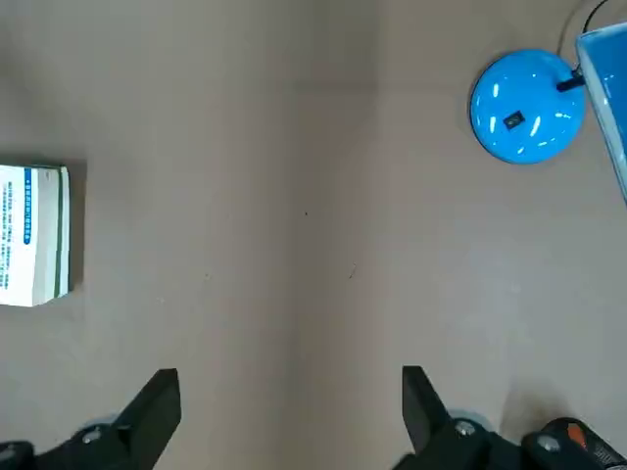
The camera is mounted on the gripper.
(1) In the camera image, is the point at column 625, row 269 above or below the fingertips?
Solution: Above.
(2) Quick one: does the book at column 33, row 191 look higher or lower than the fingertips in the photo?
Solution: Higher.
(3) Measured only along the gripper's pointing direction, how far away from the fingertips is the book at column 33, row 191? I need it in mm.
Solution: 300 millimetres.
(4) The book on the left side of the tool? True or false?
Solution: True.
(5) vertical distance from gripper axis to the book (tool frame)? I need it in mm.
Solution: 74 millimetres up.
